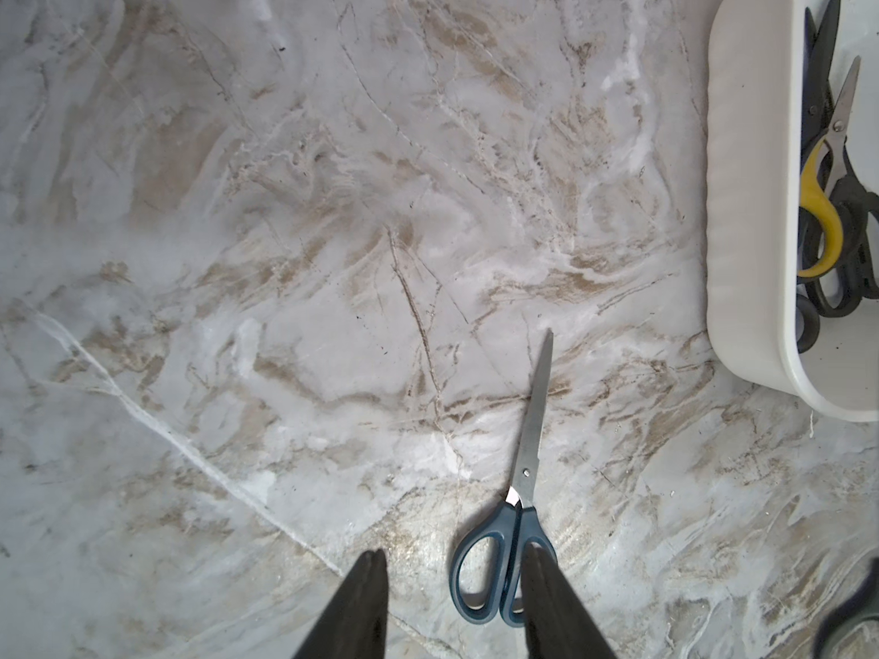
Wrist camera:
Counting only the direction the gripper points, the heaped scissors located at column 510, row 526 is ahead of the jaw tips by 94 millimeters.
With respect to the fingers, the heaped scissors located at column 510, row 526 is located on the right.
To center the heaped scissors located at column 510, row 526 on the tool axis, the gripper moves 31 millimeters right and 99 millimeters down.
